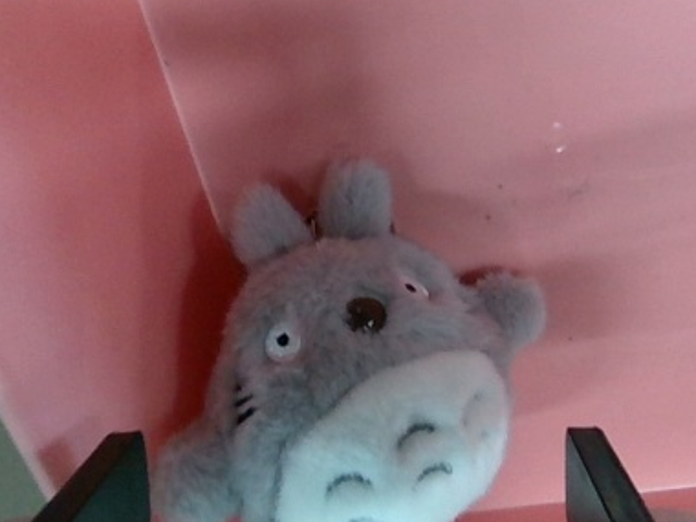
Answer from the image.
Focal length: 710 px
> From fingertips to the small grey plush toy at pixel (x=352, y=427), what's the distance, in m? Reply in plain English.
The separation between the fingertips and the small grey plush toy at pixel (x=352, y=427) measures 0.005 m.
